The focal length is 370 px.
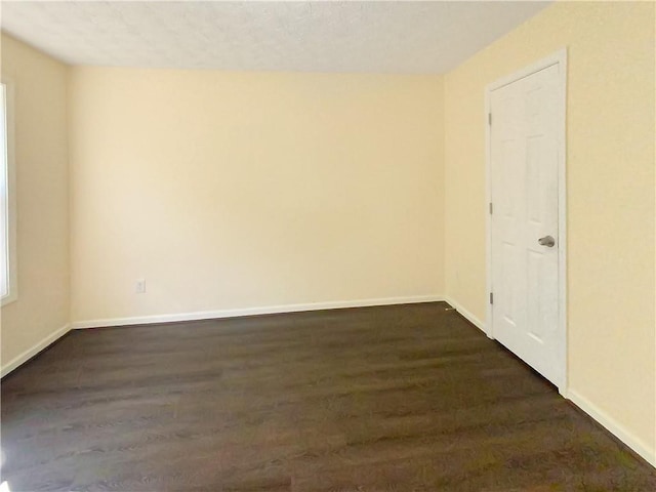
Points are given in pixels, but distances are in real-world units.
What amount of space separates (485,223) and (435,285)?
117 centimetres

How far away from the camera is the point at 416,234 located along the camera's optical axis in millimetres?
4125

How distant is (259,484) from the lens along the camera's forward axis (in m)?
1.64

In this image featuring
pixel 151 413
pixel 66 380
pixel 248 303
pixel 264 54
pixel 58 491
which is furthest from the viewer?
pixel 248 303

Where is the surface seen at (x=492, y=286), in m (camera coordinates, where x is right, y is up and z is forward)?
(1.41, -0.35, 3.17)

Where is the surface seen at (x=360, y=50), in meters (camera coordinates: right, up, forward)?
(0.28, 1.67, 3.16)

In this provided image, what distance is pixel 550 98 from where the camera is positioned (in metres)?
2.35

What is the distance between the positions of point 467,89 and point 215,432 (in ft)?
11.4

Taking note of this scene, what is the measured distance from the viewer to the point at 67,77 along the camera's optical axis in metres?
3.41

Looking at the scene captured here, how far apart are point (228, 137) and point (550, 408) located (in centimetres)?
343

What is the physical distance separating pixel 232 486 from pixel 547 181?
2.50 m

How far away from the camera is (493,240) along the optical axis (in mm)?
3133

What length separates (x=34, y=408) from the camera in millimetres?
2252

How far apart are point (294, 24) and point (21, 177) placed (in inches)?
93.8

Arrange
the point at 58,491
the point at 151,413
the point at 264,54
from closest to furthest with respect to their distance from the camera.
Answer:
1. the point at 58,491
2. the point at 151,413
3. the point at 264,54

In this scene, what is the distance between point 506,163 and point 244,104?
2.50 metres

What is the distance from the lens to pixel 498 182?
3008 millimetres

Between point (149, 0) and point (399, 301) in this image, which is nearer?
point (149, 0)

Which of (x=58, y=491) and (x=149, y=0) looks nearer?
(x=58, y=491)

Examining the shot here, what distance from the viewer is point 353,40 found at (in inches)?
116

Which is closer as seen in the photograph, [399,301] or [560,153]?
[560,153]

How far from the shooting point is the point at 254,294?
12.8 feet

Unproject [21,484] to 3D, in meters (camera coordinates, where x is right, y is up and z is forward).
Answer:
(-1.37, -1.07, 1.65)
